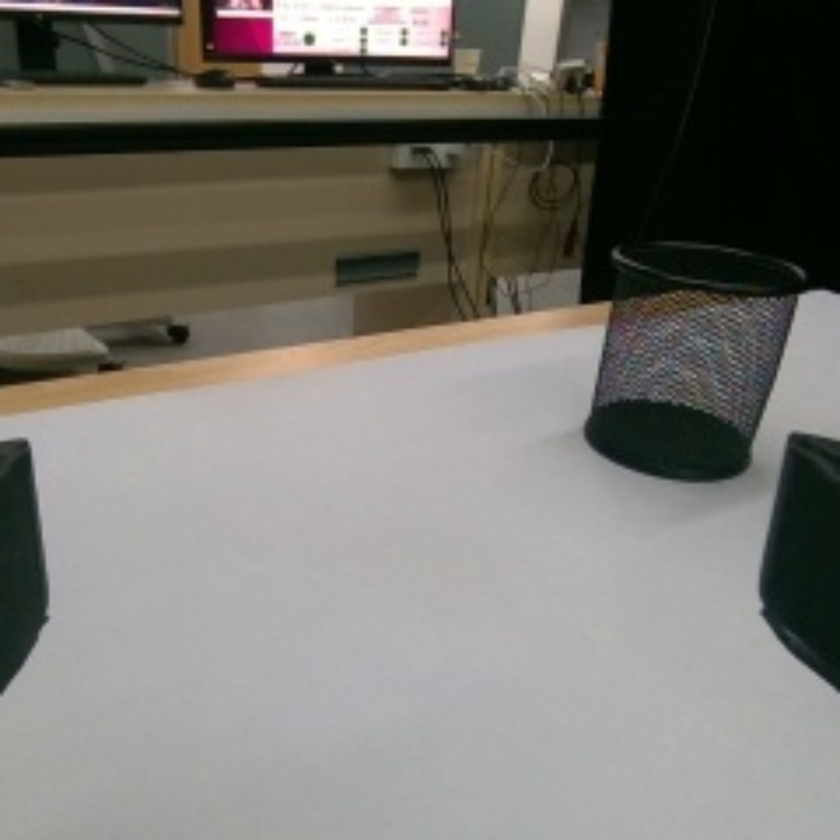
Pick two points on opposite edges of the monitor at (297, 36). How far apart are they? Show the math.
Actual size: about 60.2 cm
Opposite edges: (204, 36), (453, 36)
Size in the image = 453 - 204 = 249 px
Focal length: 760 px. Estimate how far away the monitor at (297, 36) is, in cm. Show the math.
Depth = focal length * actual size / size in the image = 760 * 60.2 / 249 = 183.7 cm
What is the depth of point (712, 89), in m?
1.422
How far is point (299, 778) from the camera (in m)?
0.211
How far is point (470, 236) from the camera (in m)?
1.747
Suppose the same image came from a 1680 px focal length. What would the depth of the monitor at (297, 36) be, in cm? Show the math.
Depth = focal length * actual size / size in the image = 1680 * 60.2 / 249 = 406.2 cm
